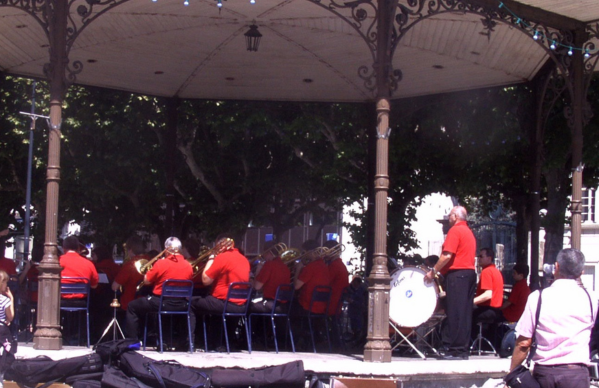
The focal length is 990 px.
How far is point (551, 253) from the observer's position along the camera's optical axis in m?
22.8

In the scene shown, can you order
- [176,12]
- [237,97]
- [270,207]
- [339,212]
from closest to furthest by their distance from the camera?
[176,12], [237,97], [270,207], [339,212]

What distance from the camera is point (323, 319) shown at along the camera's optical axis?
14.0 meters

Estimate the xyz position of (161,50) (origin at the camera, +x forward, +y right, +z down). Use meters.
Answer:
(14.47, -2.04, -2.11)

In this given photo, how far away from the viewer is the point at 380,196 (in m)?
10.7

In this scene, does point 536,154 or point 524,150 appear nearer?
point 536,154

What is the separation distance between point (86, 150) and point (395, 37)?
62.5 ft

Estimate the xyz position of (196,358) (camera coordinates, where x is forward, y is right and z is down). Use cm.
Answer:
(1055, -110, 174)

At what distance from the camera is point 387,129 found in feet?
35.1

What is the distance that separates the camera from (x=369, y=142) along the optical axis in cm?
1611

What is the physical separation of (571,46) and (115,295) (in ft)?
21.6

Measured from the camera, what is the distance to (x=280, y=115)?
1007 inches

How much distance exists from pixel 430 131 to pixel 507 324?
955 cm

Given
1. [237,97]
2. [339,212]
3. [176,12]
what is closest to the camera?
[176,12]

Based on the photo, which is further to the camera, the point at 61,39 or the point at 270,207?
the point at 270,207

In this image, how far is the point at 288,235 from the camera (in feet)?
152

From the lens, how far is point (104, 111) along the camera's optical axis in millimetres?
27340

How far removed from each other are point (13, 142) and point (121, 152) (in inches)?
144

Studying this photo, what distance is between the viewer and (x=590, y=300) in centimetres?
625

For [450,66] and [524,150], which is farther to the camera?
[524,150]

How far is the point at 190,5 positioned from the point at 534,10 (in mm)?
4280

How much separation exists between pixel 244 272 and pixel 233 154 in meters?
17.0

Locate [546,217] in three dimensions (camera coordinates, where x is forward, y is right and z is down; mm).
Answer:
(22880, 5591, 521)
